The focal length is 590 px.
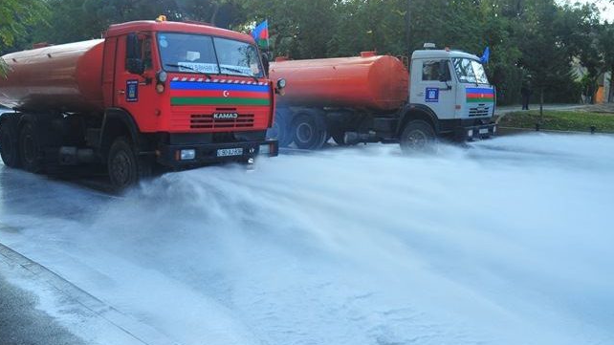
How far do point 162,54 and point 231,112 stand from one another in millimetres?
1338

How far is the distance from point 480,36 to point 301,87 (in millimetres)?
9914

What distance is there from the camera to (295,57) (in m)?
28.3

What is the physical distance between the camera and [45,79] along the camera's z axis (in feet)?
35.1

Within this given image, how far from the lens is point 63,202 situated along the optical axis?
8.93 m

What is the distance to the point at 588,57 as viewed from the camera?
4775cm

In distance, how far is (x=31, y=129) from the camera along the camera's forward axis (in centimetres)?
1152

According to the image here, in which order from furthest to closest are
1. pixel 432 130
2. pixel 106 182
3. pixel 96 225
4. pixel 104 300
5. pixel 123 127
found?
1. pixel 432 130
2. pixel 106 182
3. pixel 123 127
4. pixel 96 225
5. pixel 104 300

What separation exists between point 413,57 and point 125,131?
809 cm

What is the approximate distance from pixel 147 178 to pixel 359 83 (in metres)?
7.27

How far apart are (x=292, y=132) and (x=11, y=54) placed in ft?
24.2

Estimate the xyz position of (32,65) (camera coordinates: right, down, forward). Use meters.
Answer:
(-5.23, -2.05, 11.24)

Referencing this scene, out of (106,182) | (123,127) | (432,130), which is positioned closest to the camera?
(123,127)

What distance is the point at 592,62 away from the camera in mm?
48168

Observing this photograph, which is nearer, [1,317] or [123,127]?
[1,317]

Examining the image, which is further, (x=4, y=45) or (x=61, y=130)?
(x=61, y=130)

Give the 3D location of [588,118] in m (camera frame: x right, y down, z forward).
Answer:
(12.32, -2.39, 25.74)

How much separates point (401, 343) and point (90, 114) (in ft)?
26.9

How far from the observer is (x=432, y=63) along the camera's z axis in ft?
47.4

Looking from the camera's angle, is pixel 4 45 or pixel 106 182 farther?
pixel 106 182

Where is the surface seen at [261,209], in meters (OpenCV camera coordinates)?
(-0.61, 0.50, 8.01)

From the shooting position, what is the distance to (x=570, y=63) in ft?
160

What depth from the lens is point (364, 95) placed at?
579 inches
